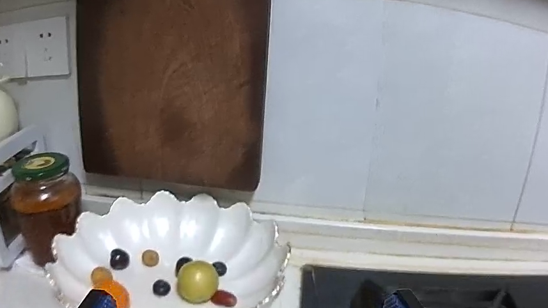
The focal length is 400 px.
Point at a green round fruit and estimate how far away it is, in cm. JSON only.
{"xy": [196, 280], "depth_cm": 42.6}
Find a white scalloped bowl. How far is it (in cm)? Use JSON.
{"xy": [196, 229], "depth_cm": 55.4}
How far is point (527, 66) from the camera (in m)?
0.428
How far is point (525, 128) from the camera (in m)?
0.463
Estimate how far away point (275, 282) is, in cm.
41.5
